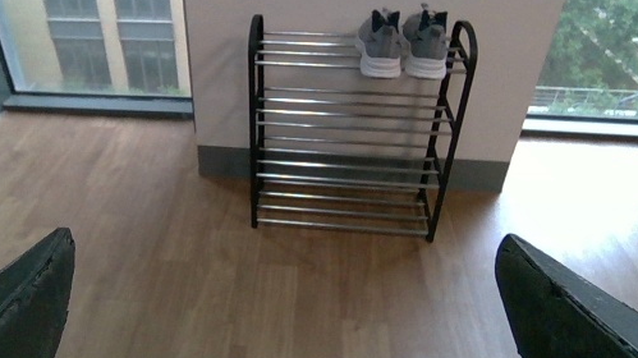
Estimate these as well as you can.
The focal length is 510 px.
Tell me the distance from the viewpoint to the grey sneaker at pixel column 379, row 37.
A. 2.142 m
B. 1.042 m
B. 1.042 m
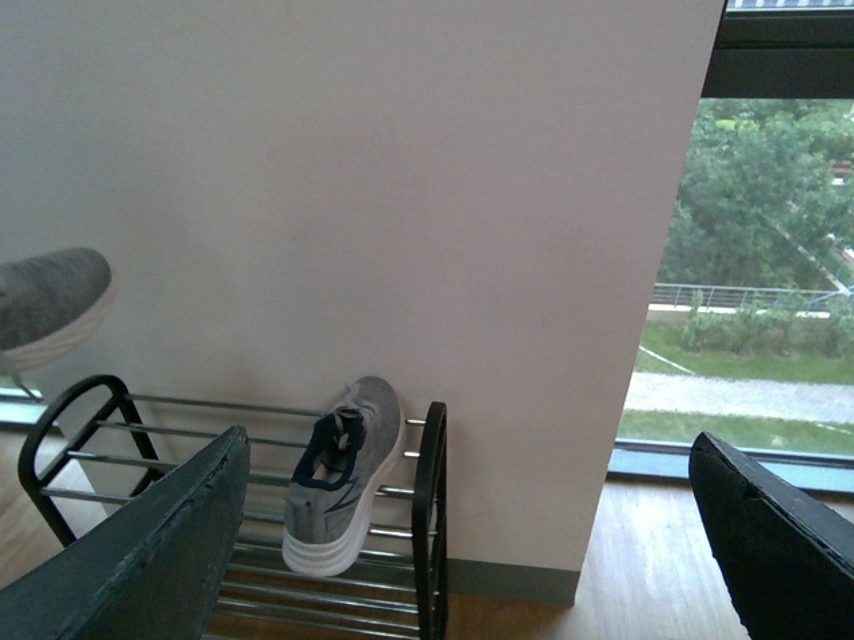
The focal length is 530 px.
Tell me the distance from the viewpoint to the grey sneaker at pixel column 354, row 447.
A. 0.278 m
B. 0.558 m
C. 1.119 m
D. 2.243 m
B. 0.558 m
